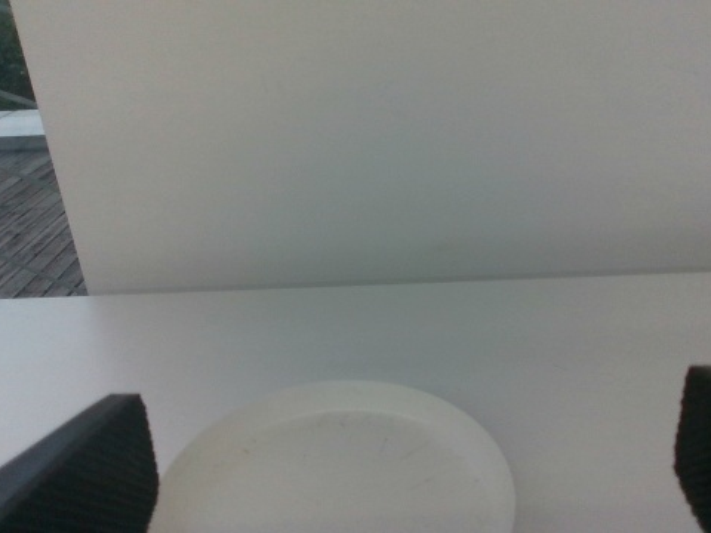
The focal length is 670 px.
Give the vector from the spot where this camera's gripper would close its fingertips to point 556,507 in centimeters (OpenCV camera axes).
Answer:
(9.3, 9.6, 22.5)

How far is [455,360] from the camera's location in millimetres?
471

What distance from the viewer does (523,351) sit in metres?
0.477

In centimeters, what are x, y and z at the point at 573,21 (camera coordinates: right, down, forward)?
(17.6, -19.8, 53.4)

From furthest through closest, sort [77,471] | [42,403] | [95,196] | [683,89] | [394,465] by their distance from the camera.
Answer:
[95,196] > [683,89] > [42,403] > [394,465] > [77,471]

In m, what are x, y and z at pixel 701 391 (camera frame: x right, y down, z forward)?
(0.053, 0.019, 0.100)

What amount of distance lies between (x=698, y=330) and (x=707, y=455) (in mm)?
449

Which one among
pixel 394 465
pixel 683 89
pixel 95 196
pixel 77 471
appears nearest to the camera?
pixel 77 471

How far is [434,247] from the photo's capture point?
2.049ft

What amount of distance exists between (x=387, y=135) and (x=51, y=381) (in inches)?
12.71

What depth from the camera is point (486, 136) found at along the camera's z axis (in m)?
0.577

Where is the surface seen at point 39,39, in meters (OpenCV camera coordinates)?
(-0.250, -0.181, 0.551)

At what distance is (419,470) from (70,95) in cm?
42.1

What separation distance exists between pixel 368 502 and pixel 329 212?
0.311 meters

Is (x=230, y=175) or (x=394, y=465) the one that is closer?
(x=394, y=465)

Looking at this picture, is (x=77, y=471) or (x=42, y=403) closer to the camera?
(x=77, y=471)

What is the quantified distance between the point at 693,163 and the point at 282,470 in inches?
17.63

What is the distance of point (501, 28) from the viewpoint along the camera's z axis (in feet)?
1.764

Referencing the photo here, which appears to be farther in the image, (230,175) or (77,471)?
(230,175)

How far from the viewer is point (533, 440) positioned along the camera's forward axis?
15.37 inches

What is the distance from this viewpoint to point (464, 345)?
0.488 m

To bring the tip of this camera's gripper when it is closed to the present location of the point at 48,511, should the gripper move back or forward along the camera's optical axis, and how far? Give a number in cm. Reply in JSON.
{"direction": "back", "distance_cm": 3.7}

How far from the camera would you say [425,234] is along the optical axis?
619mm

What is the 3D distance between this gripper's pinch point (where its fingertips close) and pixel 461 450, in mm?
279

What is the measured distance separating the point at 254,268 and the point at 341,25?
23.4 cm

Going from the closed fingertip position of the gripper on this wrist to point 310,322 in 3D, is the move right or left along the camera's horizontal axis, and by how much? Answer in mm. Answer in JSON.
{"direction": "left", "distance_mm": 46}

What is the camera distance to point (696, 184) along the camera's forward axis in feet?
1.941
